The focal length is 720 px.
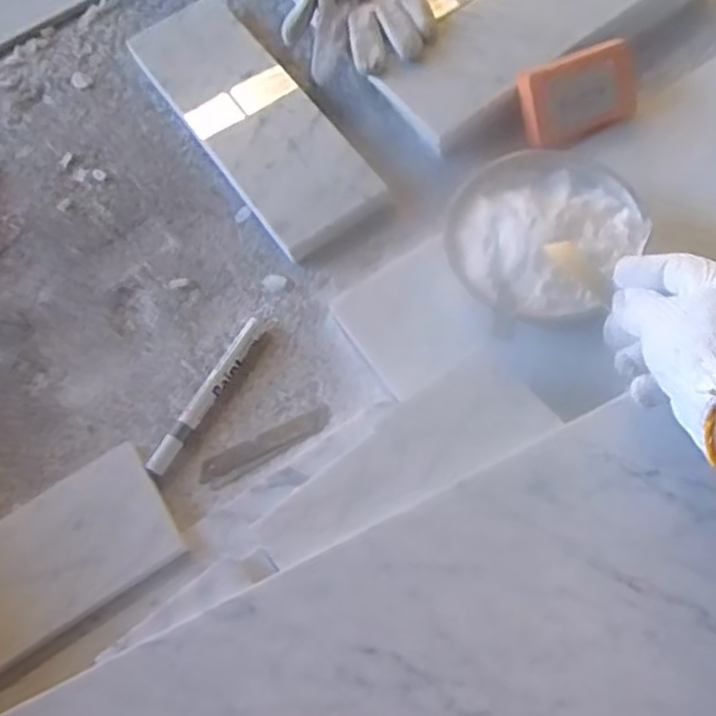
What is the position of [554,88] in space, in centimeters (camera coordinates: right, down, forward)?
(16.3, -22.3, 60.0)

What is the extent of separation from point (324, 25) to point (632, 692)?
583 mm

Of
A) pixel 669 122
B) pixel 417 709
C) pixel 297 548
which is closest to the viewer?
pixel 417 709

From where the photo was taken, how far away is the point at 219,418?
568 mm

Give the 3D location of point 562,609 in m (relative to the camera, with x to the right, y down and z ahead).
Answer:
(0.121, 0.149, 0.413)

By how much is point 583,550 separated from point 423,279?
246 millimetres

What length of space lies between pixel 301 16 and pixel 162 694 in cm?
56.3

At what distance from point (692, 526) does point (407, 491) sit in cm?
17.4

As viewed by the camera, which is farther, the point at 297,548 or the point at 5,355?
the point at 5,355

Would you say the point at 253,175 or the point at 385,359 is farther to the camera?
the point at 253,175

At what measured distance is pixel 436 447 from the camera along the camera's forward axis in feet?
1.557

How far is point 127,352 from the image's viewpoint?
2.014 feet

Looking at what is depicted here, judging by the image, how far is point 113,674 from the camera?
431 mm

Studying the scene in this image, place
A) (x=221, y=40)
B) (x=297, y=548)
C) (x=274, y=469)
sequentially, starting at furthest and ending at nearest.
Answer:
(x=221, y=40) > (x=274, y=469) > (x=297, y=548)

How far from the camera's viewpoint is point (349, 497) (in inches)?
18.40

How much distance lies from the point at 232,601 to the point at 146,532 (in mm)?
107

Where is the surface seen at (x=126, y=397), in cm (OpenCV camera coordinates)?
(-18.6, 3.3, 59.5)

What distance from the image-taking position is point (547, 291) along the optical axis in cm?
51.4

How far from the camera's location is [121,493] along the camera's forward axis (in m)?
0.534

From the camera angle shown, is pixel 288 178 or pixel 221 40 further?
pixel 221 40

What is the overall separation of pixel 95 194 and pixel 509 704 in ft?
1.819

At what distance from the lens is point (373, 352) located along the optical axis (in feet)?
1.874

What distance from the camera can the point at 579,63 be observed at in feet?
1.945
